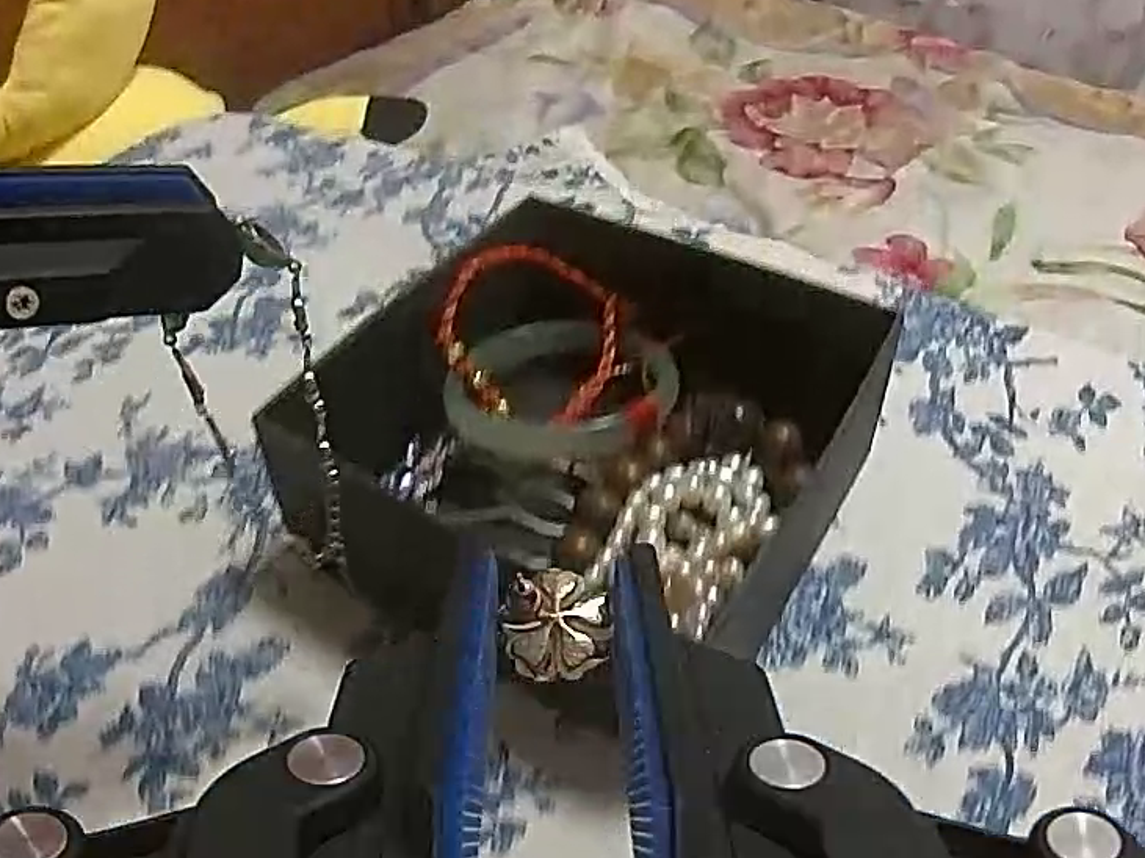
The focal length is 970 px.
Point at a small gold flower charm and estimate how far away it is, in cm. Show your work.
Pixel: (555, 620)
Endpoints: (551, 570), (558, 680)
Apparent size = sqrt((558 - 551)^2 + (680 - 570)^2) = 110 px
Real size ≈ 1.5 cm
Depth = focal length * real size / apparent size = 970 * 1.5 / 110 = 13.2 cm
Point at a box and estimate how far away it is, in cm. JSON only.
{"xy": [790, 345], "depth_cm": 28.0}
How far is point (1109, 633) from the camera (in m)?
0.232
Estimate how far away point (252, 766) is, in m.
0.076
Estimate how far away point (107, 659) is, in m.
0.240
